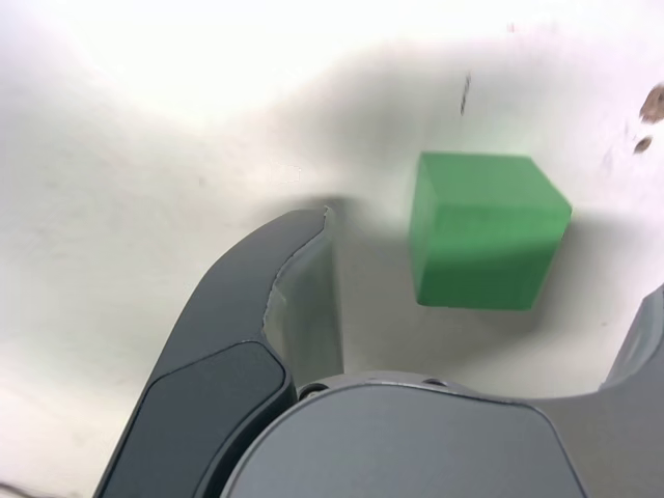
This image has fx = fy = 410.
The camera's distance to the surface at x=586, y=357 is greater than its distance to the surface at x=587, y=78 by 6.9 cm.
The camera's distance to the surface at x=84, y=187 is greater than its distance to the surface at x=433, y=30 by 4.1 cm.
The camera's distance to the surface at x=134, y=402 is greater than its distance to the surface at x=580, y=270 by 7.9 cm.
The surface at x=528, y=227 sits 11.7 cm from the camera.
